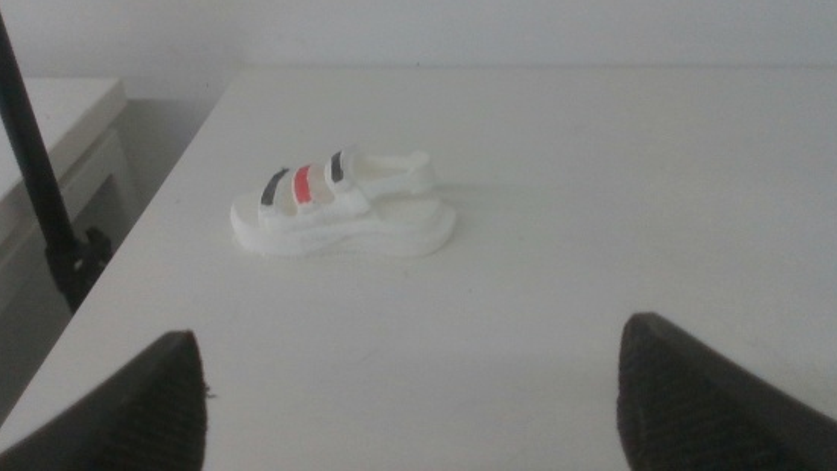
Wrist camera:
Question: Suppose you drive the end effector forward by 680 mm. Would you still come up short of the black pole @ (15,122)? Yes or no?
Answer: no

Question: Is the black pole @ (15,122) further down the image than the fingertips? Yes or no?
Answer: no

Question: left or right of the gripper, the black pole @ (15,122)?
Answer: left

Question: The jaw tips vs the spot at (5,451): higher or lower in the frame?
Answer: higher

